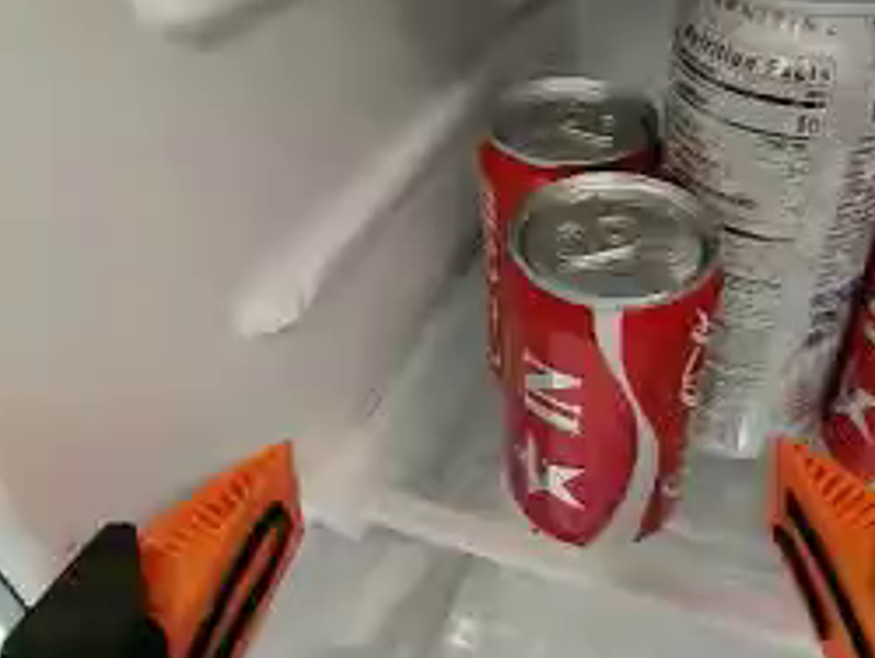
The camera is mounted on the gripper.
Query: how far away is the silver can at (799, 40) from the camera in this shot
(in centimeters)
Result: ~19.5 centimeters.
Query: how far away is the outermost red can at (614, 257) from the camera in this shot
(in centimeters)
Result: ~20.5 centimeters.
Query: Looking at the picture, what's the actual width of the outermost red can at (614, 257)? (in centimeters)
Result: ~4.9 centimeters.
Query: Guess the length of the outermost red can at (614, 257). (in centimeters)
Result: ~10.5 centimeters.
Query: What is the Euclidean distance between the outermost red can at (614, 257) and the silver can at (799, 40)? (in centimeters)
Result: ~6.6 centimeters.
